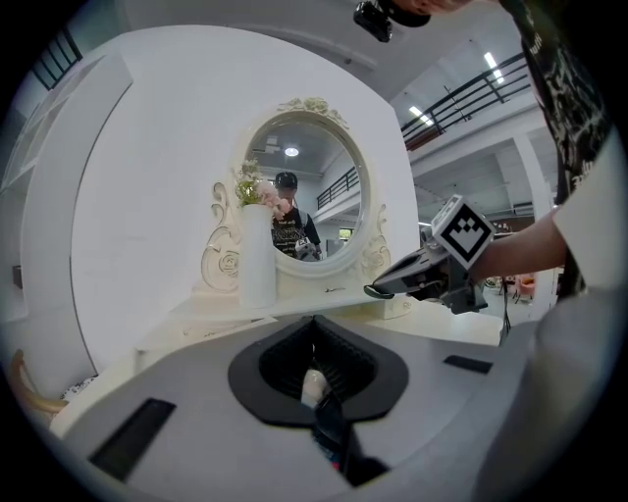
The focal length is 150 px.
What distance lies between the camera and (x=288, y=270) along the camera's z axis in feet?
1.370

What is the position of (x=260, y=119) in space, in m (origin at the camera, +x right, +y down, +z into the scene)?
(-0.175, -0.434, 0.388)

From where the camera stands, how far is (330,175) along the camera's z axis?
0.530 metres

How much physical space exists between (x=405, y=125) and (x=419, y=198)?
5.604 ft

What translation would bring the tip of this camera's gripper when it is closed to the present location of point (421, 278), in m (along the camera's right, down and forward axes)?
(0.148, -0.008, 0.071)

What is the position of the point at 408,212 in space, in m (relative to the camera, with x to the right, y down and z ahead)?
(0.489, -0.180, 0.663)

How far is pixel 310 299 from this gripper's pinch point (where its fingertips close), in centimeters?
29.5

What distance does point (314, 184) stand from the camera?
20.01 inches

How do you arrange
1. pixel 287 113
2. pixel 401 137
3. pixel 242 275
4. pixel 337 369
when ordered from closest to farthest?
pixel 337 369 → pixel 242 275 → pixel 287 113 → pixel 401 137

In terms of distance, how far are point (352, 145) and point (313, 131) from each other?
0.555ft

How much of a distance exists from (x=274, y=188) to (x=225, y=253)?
0.213 meters

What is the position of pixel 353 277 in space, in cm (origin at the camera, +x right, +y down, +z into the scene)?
(14.7, 10.9, 51.0)

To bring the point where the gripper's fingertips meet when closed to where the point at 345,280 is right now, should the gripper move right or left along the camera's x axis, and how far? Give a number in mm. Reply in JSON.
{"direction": "right", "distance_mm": 108}

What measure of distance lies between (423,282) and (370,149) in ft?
2.036

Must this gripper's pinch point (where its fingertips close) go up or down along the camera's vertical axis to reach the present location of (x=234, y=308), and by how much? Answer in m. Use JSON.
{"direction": "down", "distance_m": 0.084}

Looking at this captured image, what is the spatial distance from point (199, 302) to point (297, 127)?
667 mm

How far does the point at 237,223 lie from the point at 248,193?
0.103 meters

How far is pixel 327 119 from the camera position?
478 mm

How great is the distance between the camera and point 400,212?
24.61 inches

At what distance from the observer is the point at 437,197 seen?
2.917m

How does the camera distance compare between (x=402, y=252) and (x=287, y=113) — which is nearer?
(x=287, y=113)

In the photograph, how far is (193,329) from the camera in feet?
0.766

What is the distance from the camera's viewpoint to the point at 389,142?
644 millimetres

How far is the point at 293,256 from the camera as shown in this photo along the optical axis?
1.477 ft

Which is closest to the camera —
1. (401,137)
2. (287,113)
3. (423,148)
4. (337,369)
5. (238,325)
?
(337,369)

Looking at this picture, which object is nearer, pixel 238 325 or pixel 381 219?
pixel 238 325
